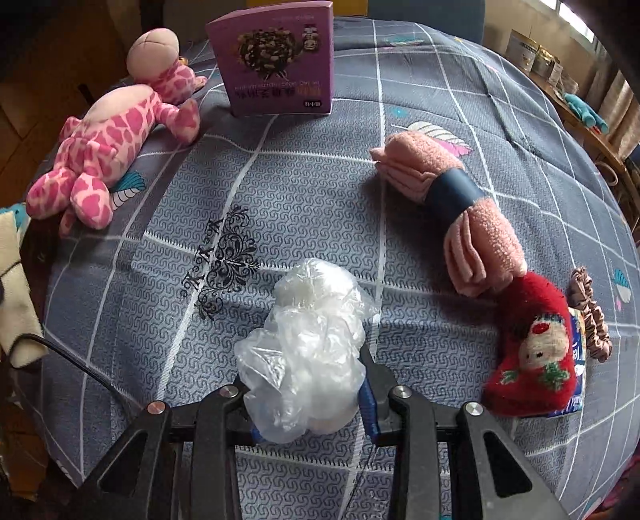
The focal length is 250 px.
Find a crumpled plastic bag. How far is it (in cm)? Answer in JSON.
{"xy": [308, 352], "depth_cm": 7.9}
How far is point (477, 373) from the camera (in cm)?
11.0
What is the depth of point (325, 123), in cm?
19.3
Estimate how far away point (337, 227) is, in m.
0.152
